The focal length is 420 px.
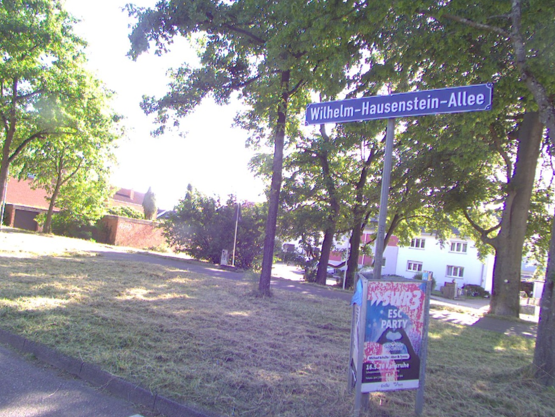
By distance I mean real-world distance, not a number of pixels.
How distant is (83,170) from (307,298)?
2308cm

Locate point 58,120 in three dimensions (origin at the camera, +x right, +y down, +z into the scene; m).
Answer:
(-8.60, -3.32, 15.82)

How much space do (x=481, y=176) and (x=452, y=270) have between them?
34.8m

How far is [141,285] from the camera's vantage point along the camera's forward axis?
946 cm

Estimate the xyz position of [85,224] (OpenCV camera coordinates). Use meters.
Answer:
(-13.85, 1.09, 28.86)

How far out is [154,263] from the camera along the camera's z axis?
17.3m

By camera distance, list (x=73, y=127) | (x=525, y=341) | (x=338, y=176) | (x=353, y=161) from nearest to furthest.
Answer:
(x=525, y=341) < (x=73, y=127) < (x=353, y=161) < (x=338, y=176)

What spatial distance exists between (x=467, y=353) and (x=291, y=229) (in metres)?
21.5

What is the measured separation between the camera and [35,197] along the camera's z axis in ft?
144

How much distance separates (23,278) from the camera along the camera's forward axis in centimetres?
779

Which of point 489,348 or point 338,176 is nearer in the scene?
point 489,348

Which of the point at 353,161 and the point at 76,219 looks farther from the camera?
the point at 76,219

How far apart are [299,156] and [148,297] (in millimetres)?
17817

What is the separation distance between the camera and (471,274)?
155 ft

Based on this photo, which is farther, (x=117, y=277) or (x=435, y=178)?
(x=435, y=178)

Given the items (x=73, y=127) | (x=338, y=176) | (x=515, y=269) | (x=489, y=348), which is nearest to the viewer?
(x=489, y=348)

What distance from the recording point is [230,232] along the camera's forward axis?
75.1 feet

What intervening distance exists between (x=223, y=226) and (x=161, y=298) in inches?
585

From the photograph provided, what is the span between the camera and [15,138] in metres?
17.6

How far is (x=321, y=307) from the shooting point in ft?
33.1

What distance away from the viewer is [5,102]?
1476 centimetres

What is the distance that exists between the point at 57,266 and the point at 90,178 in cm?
2054

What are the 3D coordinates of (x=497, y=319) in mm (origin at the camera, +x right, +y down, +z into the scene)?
(6852, 3390, 13773)
